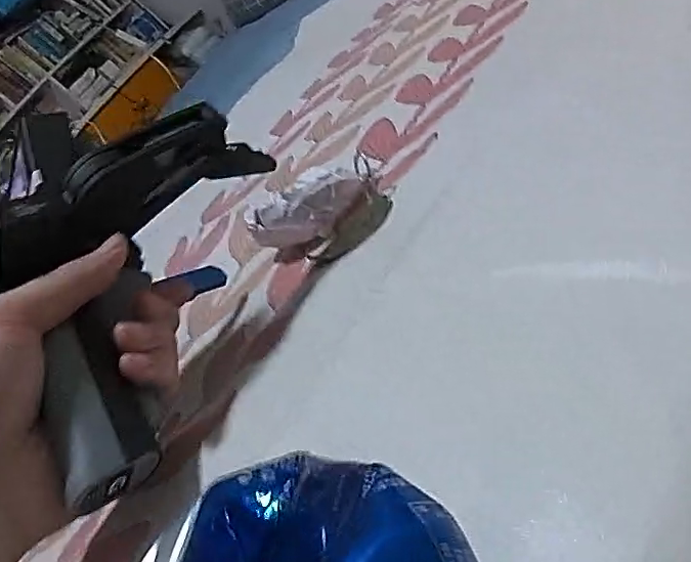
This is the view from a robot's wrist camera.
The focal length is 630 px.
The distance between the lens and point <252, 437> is 9in.
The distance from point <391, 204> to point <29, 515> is 9in.
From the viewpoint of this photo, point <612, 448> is 6in away.
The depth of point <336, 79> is 27in.
